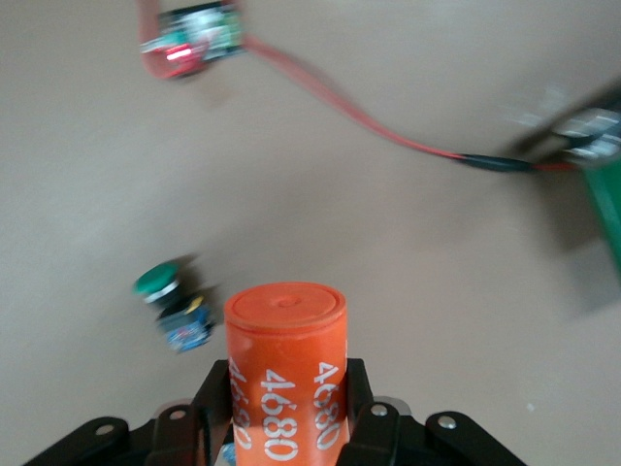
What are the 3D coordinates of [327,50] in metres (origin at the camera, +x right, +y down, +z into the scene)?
(0.010, -0.137, 0.276)

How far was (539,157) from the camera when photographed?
0.978 feet

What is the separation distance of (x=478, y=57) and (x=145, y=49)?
0.247 metres

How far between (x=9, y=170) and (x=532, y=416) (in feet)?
1.822

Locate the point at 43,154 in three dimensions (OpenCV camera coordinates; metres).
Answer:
(-0.225, -0.069, 0.311)

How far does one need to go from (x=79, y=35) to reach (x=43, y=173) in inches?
4.61

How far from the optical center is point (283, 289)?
0.154 meters

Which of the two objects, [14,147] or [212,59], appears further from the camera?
[14,147]

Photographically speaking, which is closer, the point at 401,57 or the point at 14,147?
the point at 401,57

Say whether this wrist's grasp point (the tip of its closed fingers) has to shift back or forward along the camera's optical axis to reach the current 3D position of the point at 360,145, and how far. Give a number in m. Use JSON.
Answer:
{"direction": "forward", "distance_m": 0.136}

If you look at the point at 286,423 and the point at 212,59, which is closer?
the point at 286,423

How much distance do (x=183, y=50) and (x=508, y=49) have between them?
236 millimetres

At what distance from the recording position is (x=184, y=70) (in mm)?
277

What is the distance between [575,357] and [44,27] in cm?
54.1

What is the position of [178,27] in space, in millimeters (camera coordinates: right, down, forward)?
(-97, -150, 266)

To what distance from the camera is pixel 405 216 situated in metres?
0.321

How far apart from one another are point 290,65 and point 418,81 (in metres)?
0.097

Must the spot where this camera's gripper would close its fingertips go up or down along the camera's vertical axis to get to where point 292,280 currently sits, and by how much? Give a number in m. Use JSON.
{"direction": "up", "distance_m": 0.023}

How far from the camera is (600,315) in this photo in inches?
13.75

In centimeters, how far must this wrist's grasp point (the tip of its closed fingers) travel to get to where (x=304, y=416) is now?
4.0

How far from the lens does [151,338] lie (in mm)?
376

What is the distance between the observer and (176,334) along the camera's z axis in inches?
13.35

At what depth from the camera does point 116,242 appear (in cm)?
33.8

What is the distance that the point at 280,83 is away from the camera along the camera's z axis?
285 mm

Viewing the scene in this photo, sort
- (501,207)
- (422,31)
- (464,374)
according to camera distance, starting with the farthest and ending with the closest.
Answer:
1. (464,374)
2. (501,207)
3. (422,31)

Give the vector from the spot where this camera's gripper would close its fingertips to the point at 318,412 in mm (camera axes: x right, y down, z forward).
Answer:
(12, -3, -38)

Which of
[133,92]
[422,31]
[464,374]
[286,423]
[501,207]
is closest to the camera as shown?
[286,423]
